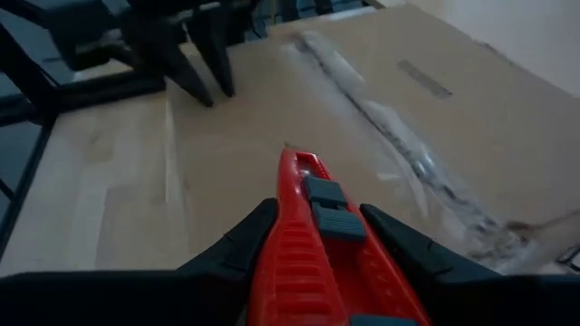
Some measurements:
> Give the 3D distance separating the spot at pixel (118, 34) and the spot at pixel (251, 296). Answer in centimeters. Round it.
About 26 centimeters.
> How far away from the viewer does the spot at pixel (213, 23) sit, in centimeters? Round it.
About 27 centimeters.
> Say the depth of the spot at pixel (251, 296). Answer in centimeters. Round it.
About 6 centimeters.
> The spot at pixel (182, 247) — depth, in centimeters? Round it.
About 36 centimeters.
